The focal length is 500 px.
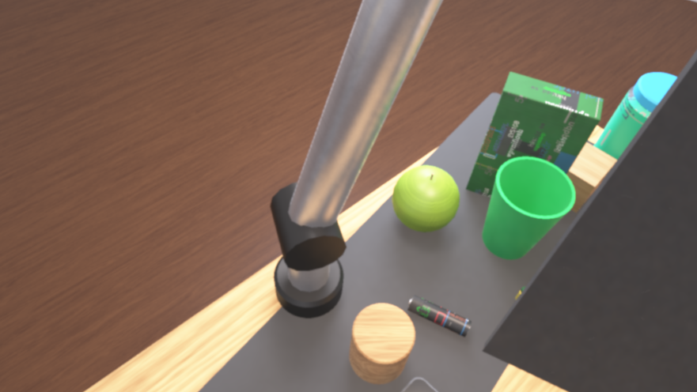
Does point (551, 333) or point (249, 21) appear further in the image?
point (249, 21)

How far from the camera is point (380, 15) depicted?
0.930 feet

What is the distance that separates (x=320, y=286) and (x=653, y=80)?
443 mm

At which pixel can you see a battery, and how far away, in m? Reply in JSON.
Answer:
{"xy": [439, 315], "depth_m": 0.521}

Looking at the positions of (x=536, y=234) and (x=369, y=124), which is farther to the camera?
(x=536, y=234)

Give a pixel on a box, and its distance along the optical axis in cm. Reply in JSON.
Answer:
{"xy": [535, 128], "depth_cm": 53.3}

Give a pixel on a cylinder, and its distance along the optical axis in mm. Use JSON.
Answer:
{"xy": [380, 343], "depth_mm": 454}

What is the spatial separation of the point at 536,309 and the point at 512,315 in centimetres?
2.4

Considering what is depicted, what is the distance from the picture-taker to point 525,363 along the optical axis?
1.356 ft

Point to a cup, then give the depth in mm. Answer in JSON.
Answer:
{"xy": [531, 195], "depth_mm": 577}

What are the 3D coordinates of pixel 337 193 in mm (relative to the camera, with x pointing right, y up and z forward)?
(-9, 2, 390)

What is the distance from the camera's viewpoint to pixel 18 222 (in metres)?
1.426

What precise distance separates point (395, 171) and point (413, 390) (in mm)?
1162

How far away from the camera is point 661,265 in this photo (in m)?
0.269

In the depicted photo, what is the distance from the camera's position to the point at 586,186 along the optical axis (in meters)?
0.598

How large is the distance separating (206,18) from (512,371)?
1.936m

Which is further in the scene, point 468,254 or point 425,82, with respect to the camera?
point 425,82

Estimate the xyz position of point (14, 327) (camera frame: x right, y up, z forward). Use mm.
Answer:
(-825, -326, 1243)

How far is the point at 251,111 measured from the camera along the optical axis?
174.0 centimetres

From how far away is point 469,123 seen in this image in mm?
720

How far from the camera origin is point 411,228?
585 millimetres
